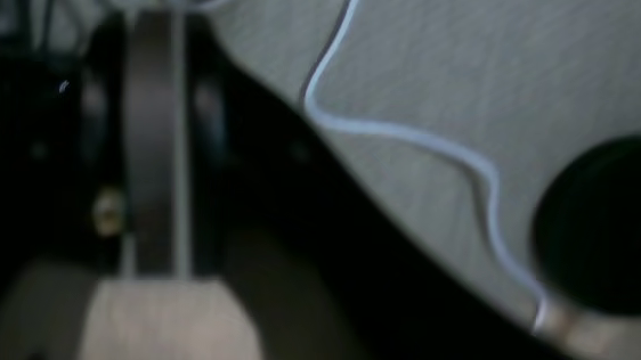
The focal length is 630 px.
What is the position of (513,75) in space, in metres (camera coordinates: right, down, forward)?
(0.210, -0.121, 0.765)

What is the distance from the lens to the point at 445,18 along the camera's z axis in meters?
0.720

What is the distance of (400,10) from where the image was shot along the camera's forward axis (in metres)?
0.704

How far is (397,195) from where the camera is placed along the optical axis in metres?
0.787

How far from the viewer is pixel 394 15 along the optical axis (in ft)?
2.308

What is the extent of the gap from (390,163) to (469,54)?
15.0cm

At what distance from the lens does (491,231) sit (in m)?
0.836

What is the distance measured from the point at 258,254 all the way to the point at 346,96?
2.126 ft

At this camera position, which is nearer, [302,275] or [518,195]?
[302,275]

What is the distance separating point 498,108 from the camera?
0.777 m

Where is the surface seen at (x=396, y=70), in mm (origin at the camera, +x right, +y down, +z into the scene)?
(80, -124, 727)

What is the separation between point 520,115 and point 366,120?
7.04 inches

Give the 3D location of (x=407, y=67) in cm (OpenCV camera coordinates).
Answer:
(9.3, -12.7, 73.0)

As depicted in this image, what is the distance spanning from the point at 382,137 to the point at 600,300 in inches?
13.99

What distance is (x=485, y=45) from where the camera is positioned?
29.28 inches

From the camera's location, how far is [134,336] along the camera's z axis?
737mm

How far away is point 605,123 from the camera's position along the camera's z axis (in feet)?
2.680

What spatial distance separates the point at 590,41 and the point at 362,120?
26.7cm

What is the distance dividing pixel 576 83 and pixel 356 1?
27.7 centimetres
